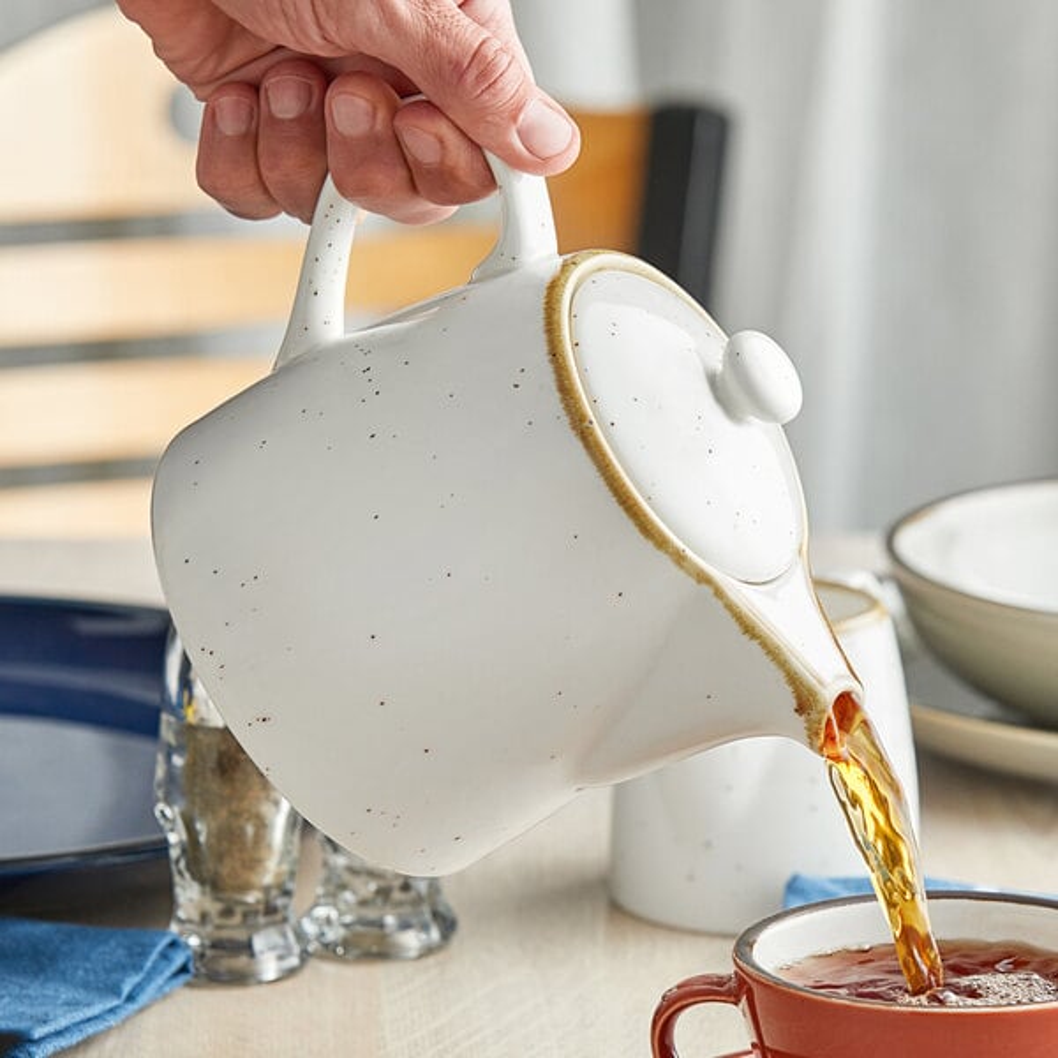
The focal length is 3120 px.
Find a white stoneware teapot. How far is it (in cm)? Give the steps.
Location: (492, 543)
Edges: (175, 623), (794, 469)
Size in the image = sqrt((794 - 175)^2 + (623 - 469)^2) = 638 px
True size: about 13.9 cm
Distance = focal length * true size / size in the image = 3120 * 13.9 / 638 = 68.0 cm
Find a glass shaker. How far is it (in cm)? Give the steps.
Location: (223, 840)
Edges: (173, 632), (258, 981)
Size in the image = sqrt((258 - 173)^2 + (981 - 632)^2) = 359 px
True size: about 9.6 cm
Distance = focal length * true size / size in the image = 3120 * 9.6 / 359 = 83.4 cm
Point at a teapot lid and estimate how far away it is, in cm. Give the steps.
Location: (681, 415)
Edges: (572, 256), (783, 570)
Size in the image = sqrt((783 - 572)^2 + (570 - 256)^2) = 378 px
True size: about 8.2 cm
Distance = focal length * true size / size in the image = 3120 * 8.2 / 378 = 67.7 cm
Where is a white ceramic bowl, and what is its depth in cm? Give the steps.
Location: (988, 589)
Edges: (960, 494), (1035, 718)
Size in the image = sqrt((1035 - 960)^2 + (718 - 494)^2) = 236 px
True size: about 8.0 cm
Distance = focal length * true size / size in the image = 3120 * 8.0 / 236 = 105.8 cm
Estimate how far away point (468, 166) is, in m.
0.78
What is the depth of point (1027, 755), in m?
0.94
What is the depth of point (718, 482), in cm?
67.0
